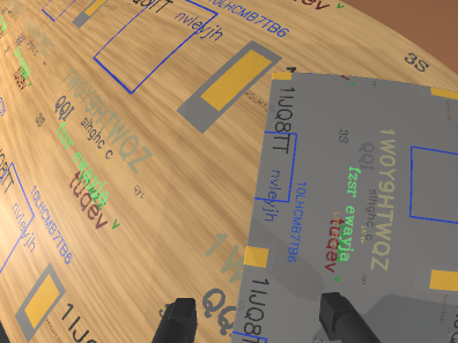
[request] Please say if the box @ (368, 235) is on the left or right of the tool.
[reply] right
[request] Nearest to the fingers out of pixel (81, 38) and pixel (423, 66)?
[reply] pixel (423, 66)
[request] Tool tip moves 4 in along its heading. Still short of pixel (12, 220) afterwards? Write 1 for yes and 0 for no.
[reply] 1
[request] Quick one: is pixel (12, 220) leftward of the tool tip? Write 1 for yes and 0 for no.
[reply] 1
